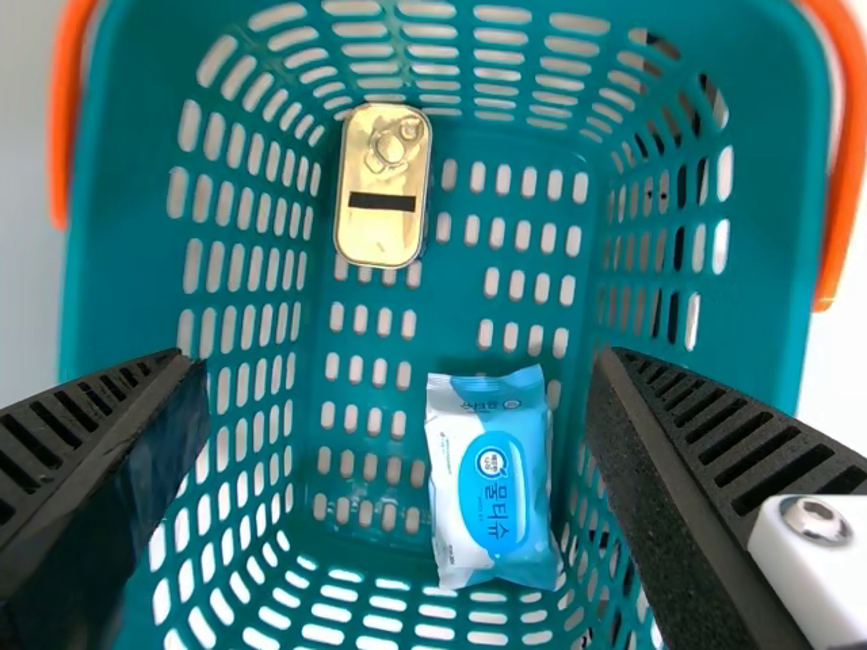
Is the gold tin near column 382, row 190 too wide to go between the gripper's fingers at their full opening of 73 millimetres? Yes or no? no
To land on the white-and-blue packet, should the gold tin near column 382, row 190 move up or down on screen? down
